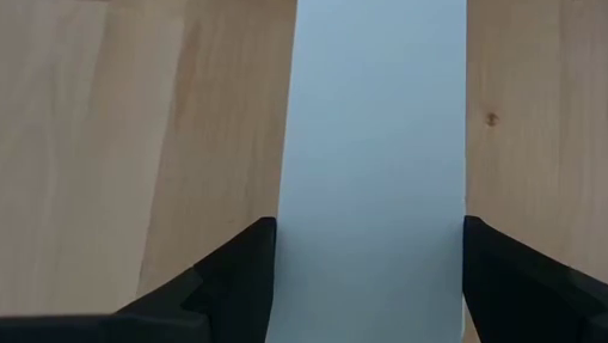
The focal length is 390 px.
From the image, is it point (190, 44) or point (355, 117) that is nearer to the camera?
point (355, 117)

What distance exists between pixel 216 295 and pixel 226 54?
5.88 inches

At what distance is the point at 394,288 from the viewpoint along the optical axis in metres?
0.105

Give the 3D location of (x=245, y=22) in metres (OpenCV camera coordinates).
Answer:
(-0.028, -0.073, 0.191)

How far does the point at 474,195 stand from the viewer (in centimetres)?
15.9

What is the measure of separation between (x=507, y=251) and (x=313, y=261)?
0.051 metres

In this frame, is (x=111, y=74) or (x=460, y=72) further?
(x=111, y=74)

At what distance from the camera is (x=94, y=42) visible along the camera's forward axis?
0.204 meters

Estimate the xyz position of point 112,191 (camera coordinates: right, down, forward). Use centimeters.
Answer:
(-9.0, 0.9, 19.0)

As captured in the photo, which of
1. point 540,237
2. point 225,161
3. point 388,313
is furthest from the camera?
point 225,161

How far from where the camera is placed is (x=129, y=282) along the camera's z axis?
182 millimetres

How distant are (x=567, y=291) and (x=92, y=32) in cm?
22.9

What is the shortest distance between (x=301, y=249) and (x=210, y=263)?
0.125 ft

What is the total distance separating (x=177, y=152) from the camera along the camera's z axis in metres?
0.187

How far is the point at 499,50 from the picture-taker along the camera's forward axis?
166 millimetres

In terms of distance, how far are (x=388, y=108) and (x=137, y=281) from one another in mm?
139

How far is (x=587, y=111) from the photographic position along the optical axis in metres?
0.155

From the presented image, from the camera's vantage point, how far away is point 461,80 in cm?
11.0

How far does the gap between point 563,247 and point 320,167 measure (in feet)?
0.365

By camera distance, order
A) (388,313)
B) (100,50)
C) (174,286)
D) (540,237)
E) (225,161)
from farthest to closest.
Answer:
(100,50) → (225,161) → (540,237) → (388,313) → (174,286)

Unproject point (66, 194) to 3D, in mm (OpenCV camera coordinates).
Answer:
(-114, 11, 194)

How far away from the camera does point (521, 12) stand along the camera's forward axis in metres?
0.167
